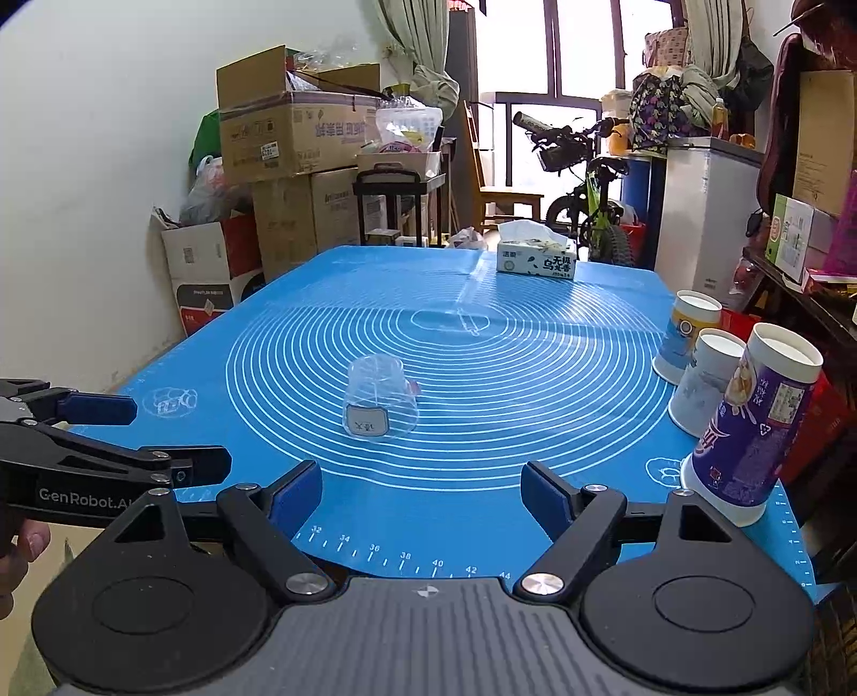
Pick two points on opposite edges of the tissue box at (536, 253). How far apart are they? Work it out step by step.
Real size ≈ 5.7 cm
Edges: (536, 275), (537, 240)
Size in pixels = √((537 - 536)² + (275 - 240)²) = 35 px
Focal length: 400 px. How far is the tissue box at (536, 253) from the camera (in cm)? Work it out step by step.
Depth = focal length · real size / size in pixels = 400 · 5.7 / 35 = 65.1 cm
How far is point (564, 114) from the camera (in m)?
2.456
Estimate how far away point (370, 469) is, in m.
0.278
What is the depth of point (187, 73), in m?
0.949
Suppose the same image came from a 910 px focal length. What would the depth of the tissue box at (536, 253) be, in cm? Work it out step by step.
Depth = focal length · real size / size in pixels = 910 · 5.7 / 35 = 148.2 cm
